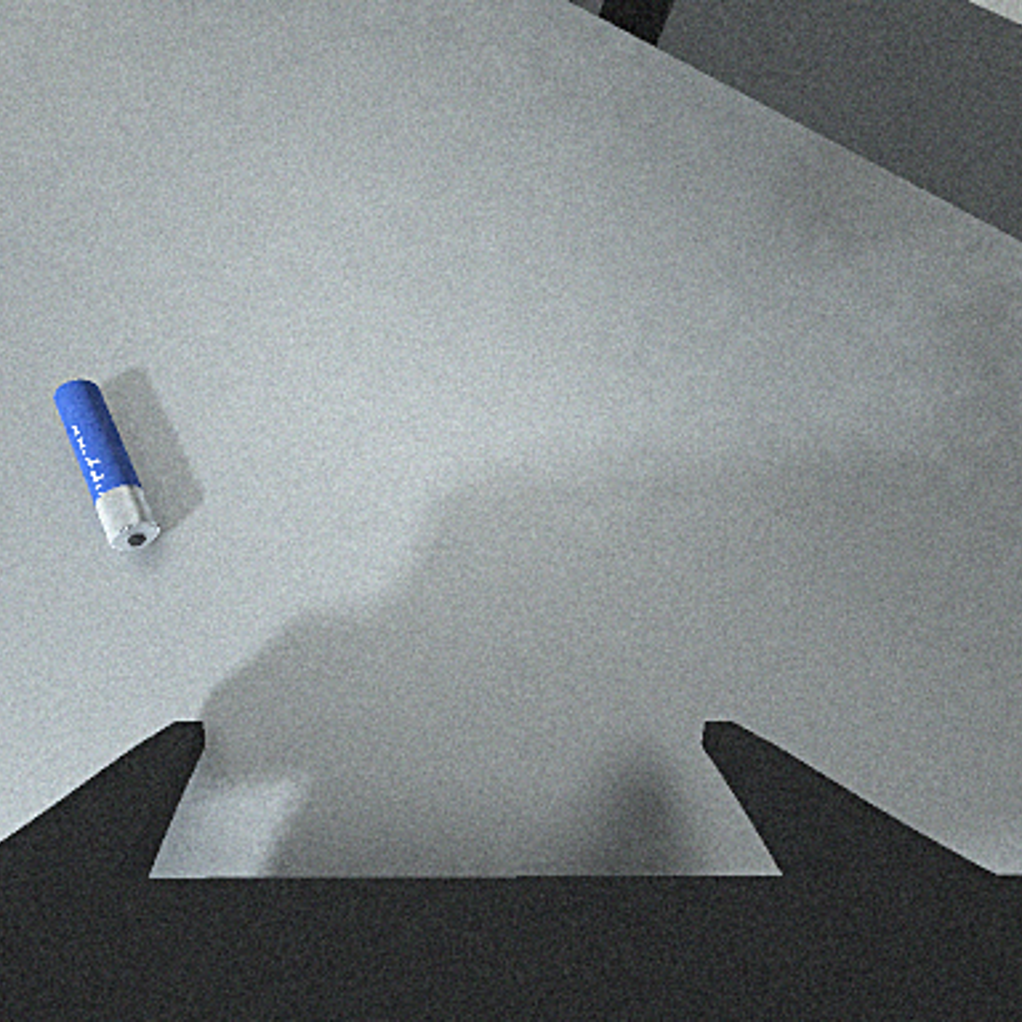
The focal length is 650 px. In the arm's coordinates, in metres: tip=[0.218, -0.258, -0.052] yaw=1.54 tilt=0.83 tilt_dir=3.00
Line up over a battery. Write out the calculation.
Battery: at (105, 467)
Going straight down, the gripper lands at: (447, 741)
Error right in the picture ≈ -0.078 m
Error up in the picture ≈ 0.055 m
Picture right, in the arm's axes = (cos(yaw), sin(yaw)) = (cos(1.54), sin(1.54)) = (0.031, 1.000)
Picture up, in the arm's axes = (-sin(yaw), cos(yaw)) = (-1.000, 0.031)
Move = error right × picture right + error up × picture up = -0.078 × (0.031, 1.000) + 0.055 × (-1.000, 0.031) = (-0.057, -0.076) m
Target = tip + move = (0.218, -0.258) + (-0.057, -0.076) = (0.161, -0.334) m
Length of the move = √((-0.057)² + (-0.076)²) = 0.095 m
Lined up before moving (within 0.02 m)? 0.095 ≥ 0.02, so no
